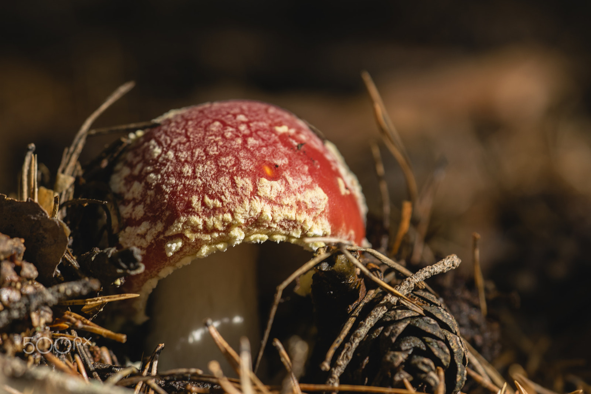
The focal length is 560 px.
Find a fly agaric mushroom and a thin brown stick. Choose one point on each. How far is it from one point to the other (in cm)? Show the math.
Fly agaric mushroom: at (223, 211), depth ≈ 12.2 cm
Thin brown stick: at (383, 310), depth ≈ 12.7 cm
Gap in the image plane ≈ 4.2 cm
Depth gap = 12.7 - 12.2 = 0.5 cm
Total distance = √(gap in the image plane² + depth gap²) = √(4.2² + 0.5²) = 4.2 cm
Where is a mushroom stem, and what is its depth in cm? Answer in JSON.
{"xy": [203, 302], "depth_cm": 14.3}
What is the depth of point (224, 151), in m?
0.13
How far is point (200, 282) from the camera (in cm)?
14.5
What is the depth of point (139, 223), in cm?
12.7
